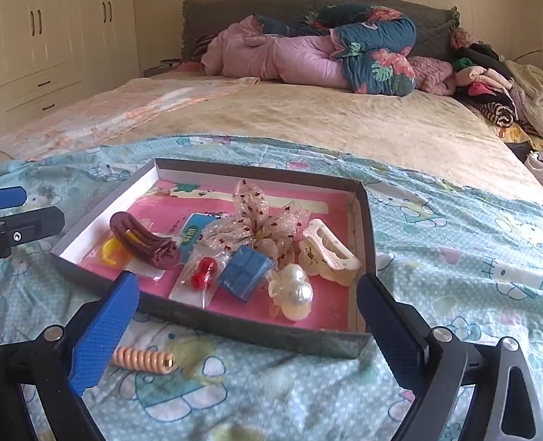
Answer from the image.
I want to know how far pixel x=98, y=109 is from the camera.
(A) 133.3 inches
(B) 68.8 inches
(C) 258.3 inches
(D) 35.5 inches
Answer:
D
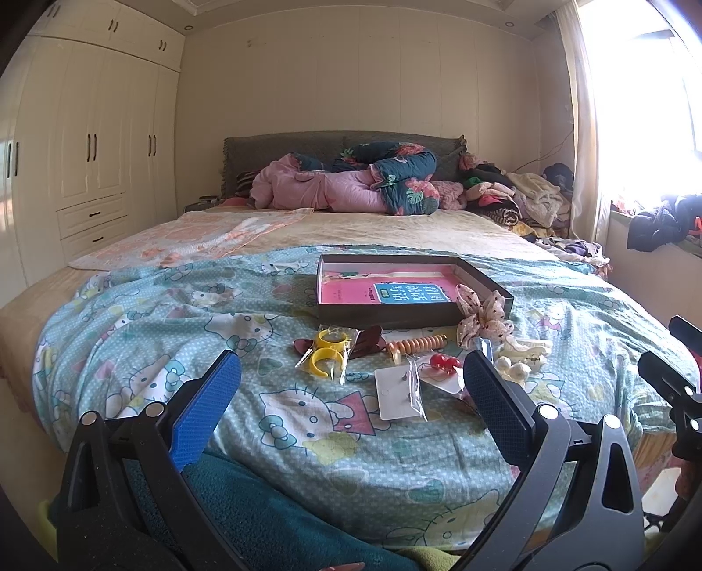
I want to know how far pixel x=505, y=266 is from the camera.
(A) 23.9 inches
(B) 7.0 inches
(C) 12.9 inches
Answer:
A
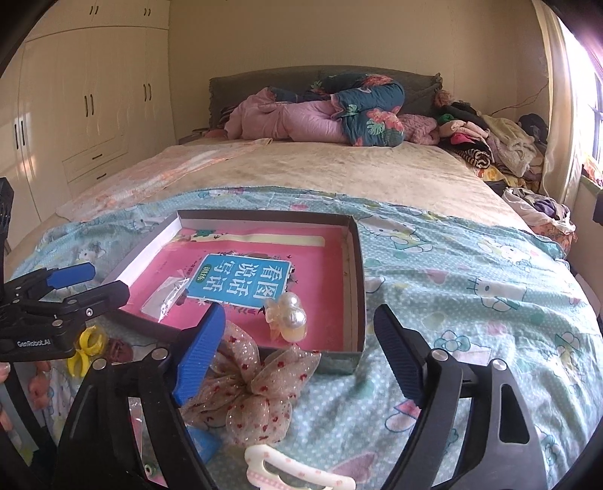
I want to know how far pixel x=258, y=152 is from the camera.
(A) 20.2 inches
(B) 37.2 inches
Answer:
B
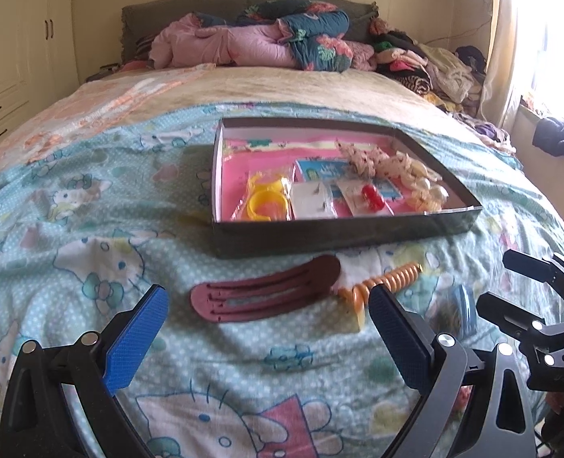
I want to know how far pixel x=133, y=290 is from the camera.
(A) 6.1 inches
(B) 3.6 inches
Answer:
A
